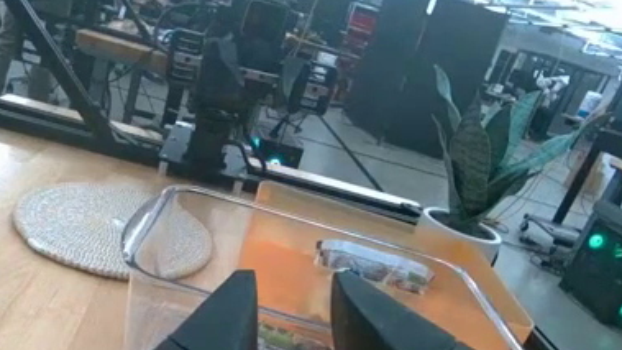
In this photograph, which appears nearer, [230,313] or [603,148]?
[230,313]

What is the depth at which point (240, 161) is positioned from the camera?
75.4 centimetres

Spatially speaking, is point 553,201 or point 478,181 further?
point 553,201

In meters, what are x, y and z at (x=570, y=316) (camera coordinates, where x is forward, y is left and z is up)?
(2.921, -1.361, -0.755)

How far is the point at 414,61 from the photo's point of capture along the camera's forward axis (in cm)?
494.9

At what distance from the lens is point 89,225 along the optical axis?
474 mm

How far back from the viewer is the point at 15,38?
72.0cm

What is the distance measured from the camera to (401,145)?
5042mm

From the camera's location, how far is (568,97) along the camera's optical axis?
457.6 cm

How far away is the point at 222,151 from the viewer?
0.718m

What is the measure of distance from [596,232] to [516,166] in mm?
3047

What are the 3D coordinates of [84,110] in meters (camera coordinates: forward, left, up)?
(0.678, 0.302, 0.086)

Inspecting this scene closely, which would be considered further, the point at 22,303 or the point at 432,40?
the point at 432,40

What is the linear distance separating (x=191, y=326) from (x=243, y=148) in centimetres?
66.4

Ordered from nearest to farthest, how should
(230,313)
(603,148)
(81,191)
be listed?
(230,313) → (81,191) → (603,148)

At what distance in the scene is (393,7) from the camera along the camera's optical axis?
16.176 feet

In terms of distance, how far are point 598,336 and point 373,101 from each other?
282.5cm

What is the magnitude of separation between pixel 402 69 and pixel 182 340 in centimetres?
504.5

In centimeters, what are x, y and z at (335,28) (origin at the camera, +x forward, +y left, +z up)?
(494.4, -19.8, 130.7)

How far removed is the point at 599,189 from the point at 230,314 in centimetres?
420.1

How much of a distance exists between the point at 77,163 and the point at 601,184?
12.457ft

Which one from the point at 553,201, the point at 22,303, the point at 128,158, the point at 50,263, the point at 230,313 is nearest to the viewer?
the point at 230,313

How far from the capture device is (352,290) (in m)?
0.100
